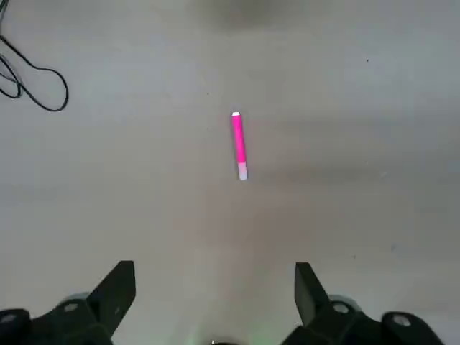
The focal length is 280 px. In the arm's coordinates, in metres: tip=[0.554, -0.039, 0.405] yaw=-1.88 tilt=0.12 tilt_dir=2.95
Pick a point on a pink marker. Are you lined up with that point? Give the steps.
Pink marker: pixel (238, 145)
Where the gripper would land: (227, 152)
Offset right in the image ≈ 0.022 m
Offset up in the image ≈ 0.016 m
Image right, in the arm's axes = (cos(yaw), sin(yaw)) = (cos(-1.88), sin(-1.88)) = (-0.304, -0.953)
Image up, in the arm's axes = (-sin(yaw), cos(yaw)) = (0.953, -0.304)
Move = offset right × image right + offset up × image up = 0.022 × (-0.304, -0.953) + 0.016 × (0.953, -0.304) = (0.009, -0.026) m
Goal = tip + move = (0.554, -0.039) + (0.009, -0.026) = (0.563, -0.065) m
Length of the move = √(0.009² + (-0.026)²) = 0.028 m
Lined up (within 0.02 m)? 0.028 ≥ 0.02, so no
